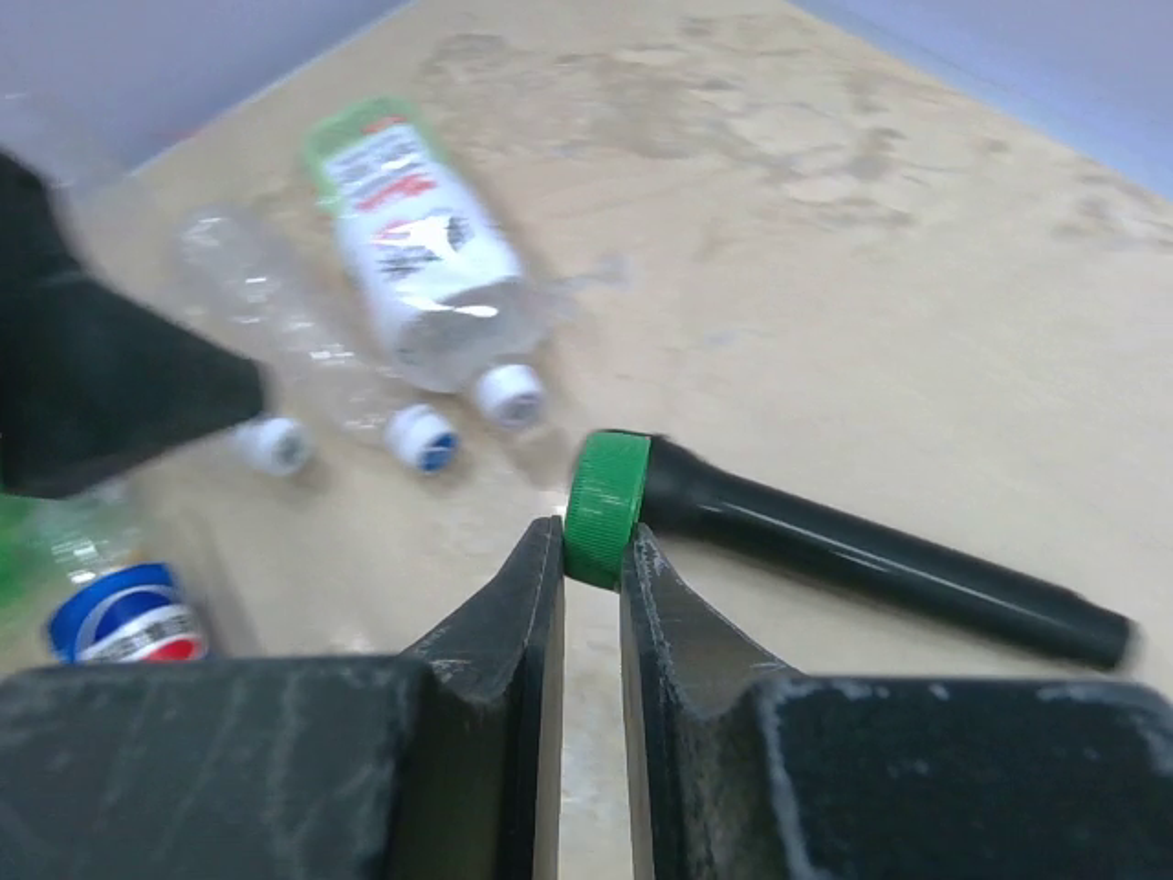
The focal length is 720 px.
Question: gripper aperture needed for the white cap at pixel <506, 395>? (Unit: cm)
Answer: It's about 3.3 cm across.

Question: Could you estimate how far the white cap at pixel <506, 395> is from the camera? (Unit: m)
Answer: 0.338 m or so.

